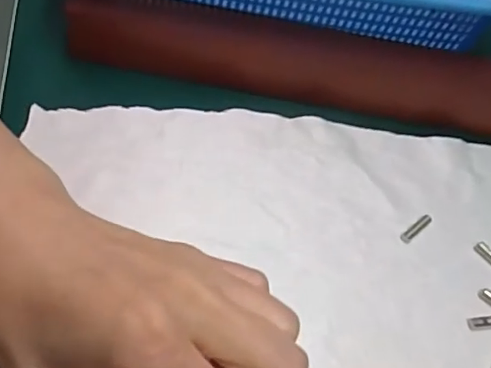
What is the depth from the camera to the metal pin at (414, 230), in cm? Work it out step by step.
Edges: (401, 241), (430, 216)
Physical span across the view ≈ 1.9 cm
Apparent span = √((430 − 401)² + (241 − 216)²) = 38 px
Focal length ≈ 520 px
Depth = focal length × physical span ÷ apparent span = 520 × 1.9 ÷ 38 = 26.0 cm
